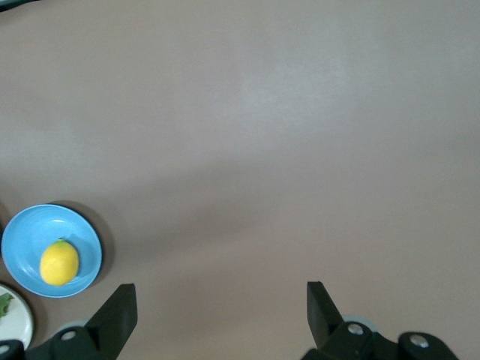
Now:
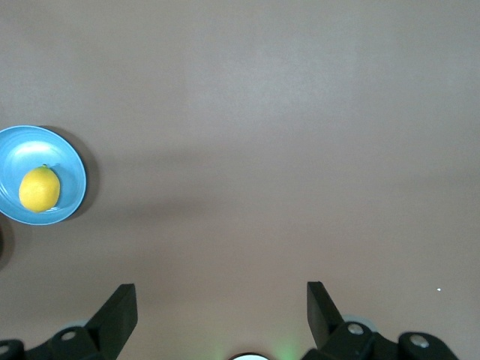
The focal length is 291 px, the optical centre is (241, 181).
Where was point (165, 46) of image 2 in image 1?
[150, 102]
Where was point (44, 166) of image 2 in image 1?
[60, 239]
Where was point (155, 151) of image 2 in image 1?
[161, 204]
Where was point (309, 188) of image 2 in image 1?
[324, 211]
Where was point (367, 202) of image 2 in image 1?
[391, 213]
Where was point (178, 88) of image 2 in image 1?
[171, 140]
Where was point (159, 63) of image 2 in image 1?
[147, 120]
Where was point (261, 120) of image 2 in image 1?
[258, 152]
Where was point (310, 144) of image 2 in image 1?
[314, 166]
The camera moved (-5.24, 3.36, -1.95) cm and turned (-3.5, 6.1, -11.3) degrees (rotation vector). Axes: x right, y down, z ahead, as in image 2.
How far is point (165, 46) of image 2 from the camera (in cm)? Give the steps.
In image 1: (150, 102)
Lens distortion: small
With the camera's turn undone = (150, 102) rotated by (3.5, -6.1, 11.3) degrees = (133, 59)
Shift in x = 133 − 165 = -32 px
Pixels from centre = 133 − 241 = -108 px
Depth = (focal length × move right − pixels from centre × move ahead) / shift = (291 × (-5.24) − (-108) × (-1.95)) / (-32) = (-1524.84 − 210.6) / (-32) = -1735.44 / (-32) = 54.2 cm
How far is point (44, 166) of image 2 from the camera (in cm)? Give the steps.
In image 1: (60, 239)
Lens distortion: small
With the camera's turn undone = (60, 239) rotated by (3.5, -6.1, 11.3) degrees = (8, 182)
Shift in x = 8 − 44 = -36 px
Pixels from centre = 8 − 241 = -233 px
Depth = (focal length × move right − pixels from centre × move ahead) / shift = (291 × (-5.24) − (-233) × (-1.95)) / (-36) = (-1524.84 − 454.35) / (-36) = -1979.19 / (-36) = 55.0 cm
